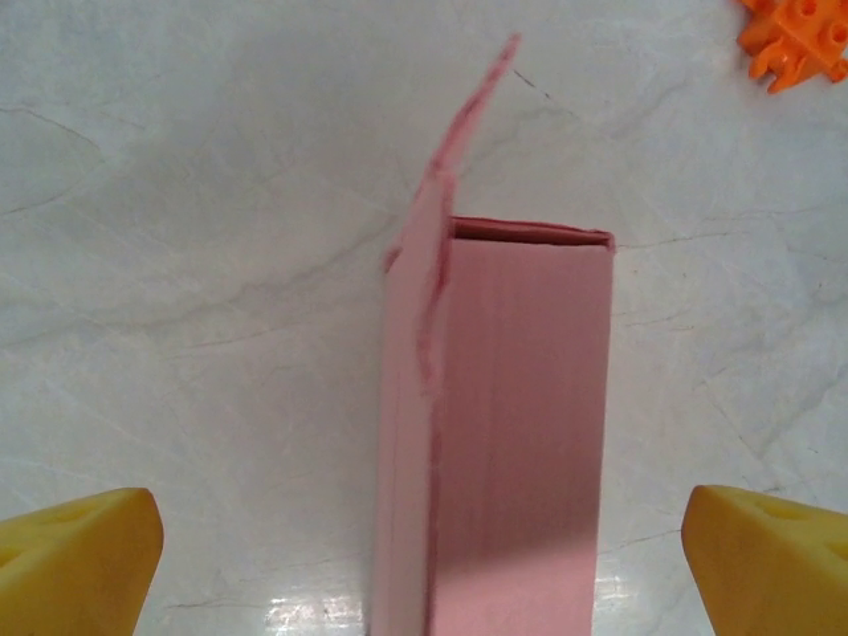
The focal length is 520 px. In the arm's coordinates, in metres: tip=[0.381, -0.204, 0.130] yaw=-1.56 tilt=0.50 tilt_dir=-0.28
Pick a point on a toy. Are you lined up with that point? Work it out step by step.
Toy: at (795, 40)
Spot straight below the gripper: (420, 516)
Offset right in the picture ≈ 0.158 m
Offset up in the picture ≈ 0.142 m
Picture right, in the arm's axes = (cos(yaw), sin(yaw)) = (cos(-1.56), sin(-1.56)) = (0.011, -1.000)
Picture up, in the arm's axes = (-sin(yaw), cos(yaw)) = (1.000, 0.011)
Move = offset right · picture right + offset up · picture up = 0.158 · (0.011, -1.000) + 0.142 · (1.000, 0.011) = (0.144, -0.156) m
Goal = tip + move = (0.381, -0.204) + (0.144, -0.156) = (0.525, -0.360) m
Length of the move = √(0.144² + (-0.156)²) = 0.212 m
Lined up (within 0.02 m)? 0.212 ≥ 0.02, so no
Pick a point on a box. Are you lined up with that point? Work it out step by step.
Box: at (517, 424)
Spot straight below the gripper: (420, 516)
Offset right in the picture ≈ 0.017 m
Offset up in the picture ≈ 0.016 m
Picture right, in the arm's axes = (cos(yaw), sin(yaw)) = (cos(-1.56), sin(-1.56)) = (0.011, -1.000)
Picture up, in the arm's axes = (-sin(yaw), cos(yaw)) = (1.000, 0.011)
Move = offset right · picture right + offset up · picture up = 0.017 · (0.011, -1.000) + 0.016 · (1.000, 0.011) = (0.016, -0.017) m
Goal = tip + move = (0.381, -0.204) + (0.016, -0.017) = (0.397, -0.221) m
Length of the move = √(0.016² + (-0.017)²) = 0.023 m
Lined up (within 0.02 m)? 0.023 ≥ 0.02, so no
